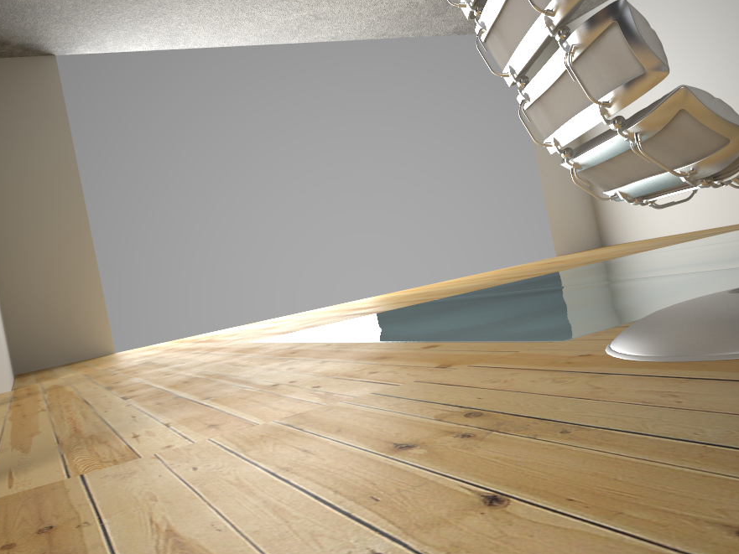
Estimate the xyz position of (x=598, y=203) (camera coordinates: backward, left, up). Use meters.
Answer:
(-8.14, -2.51, 0.81)

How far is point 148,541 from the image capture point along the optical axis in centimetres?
76

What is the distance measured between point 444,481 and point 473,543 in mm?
177

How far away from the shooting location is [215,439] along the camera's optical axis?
1257 millimetres

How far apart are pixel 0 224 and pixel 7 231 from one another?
0.08m

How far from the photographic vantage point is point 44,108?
5.89 meters

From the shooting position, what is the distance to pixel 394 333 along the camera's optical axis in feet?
8.56

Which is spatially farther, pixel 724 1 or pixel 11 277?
pixel 724 1

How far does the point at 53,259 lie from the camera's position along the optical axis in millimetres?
5831

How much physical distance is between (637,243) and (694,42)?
1875 mm

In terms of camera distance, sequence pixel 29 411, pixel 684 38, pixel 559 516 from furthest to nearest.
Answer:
pixel 684 38 → pixel 29 411 → pixel 559 516

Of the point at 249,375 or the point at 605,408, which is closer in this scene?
the point at 605,408

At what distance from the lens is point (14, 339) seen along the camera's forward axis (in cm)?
567

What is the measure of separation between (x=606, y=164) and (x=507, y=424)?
60 centimetres

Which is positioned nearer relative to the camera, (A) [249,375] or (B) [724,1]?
(A) [249,375]

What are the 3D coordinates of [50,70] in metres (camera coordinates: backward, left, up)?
(-5.94, 2.56, 1.66)

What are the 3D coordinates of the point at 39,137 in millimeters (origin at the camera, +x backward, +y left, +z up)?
(-5858, 2613, 1101)

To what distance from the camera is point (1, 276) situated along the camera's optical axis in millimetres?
5669

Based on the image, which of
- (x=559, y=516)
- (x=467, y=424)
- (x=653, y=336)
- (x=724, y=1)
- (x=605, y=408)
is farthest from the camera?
(x=724, y=1)

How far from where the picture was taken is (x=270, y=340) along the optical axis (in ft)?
11.7

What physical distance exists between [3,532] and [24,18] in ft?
16.9

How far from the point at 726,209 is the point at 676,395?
651 centimetres

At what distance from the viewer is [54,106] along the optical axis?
5923mm
